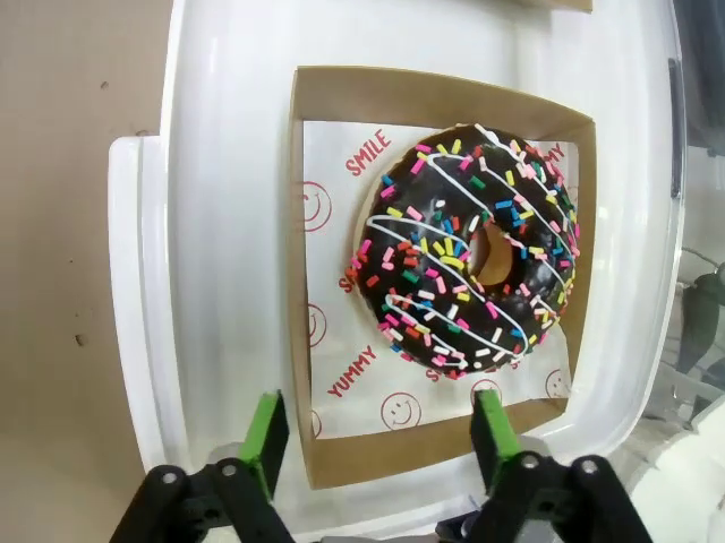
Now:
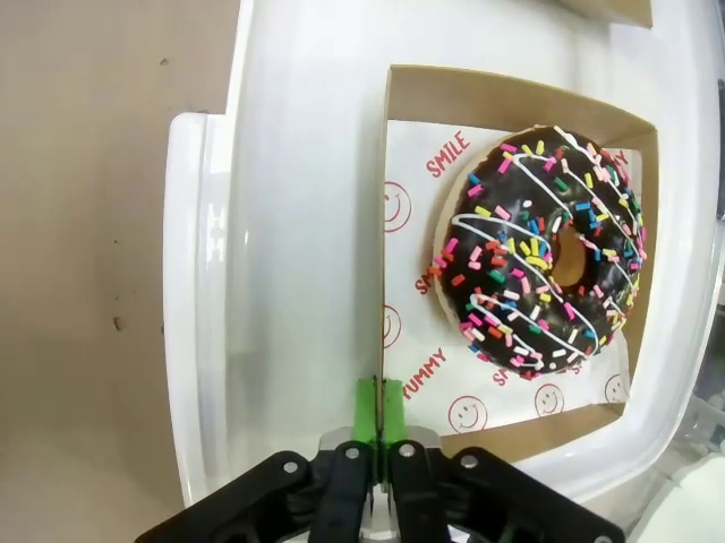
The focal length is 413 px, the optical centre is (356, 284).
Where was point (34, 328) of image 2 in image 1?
[4, 350]
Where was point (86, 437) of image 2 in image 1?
[62, 451]
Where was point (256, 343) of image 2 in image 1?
[209, 350]
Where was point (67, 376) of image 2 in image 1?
[38, 393]
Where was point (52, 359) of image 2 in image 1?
[23, 378]
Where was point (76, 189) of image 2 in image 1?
[31, 214]
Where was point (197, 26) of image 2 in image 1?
[133, 47]
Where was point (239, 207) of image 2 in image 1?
[181, 221]
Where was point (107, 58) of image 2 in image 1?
[51, 85]
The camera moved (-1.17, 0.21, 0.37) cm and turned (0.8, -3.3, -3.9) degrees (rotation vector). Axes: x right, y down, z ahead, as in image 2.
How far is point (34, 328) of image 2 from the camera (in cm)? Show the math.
Match in image 1: (4, 350)
Lens distortion: too large to triangulate
Estimated depth ≈ 13.4 cm
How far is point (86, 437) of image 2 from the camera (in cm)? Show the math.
Match in image 1: (62, 451)
Lens distortion: too large to triangulate
Estimated depth ≈ 14.8 cm
